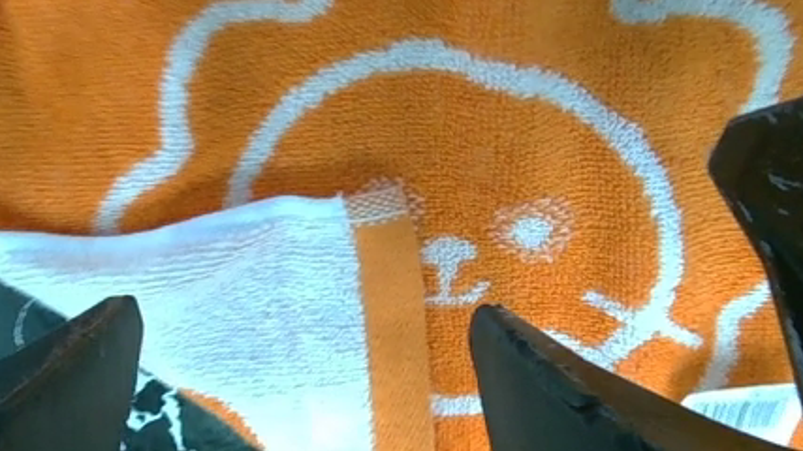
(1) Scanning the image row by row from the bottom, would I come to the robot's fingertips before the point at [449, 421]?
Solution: no
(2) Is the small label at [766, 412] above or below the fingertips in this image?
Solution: below
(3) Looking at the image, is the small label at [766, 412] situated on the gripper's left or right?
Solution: right
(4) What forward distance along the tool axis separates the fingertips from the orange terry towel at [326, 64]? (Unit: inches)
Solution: 1.8
